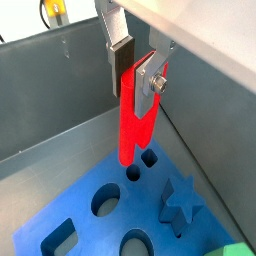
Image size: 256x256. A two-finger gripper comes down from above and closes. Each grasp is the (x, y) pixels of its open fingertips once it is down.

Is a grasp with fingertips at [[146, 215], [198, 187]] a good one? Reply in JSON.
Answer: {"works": true}

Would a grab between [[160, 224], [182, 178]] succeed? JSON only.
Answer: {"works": true}

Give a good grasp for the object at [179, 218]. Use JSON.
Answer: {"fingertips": [[156, 183], [198, 233]]}

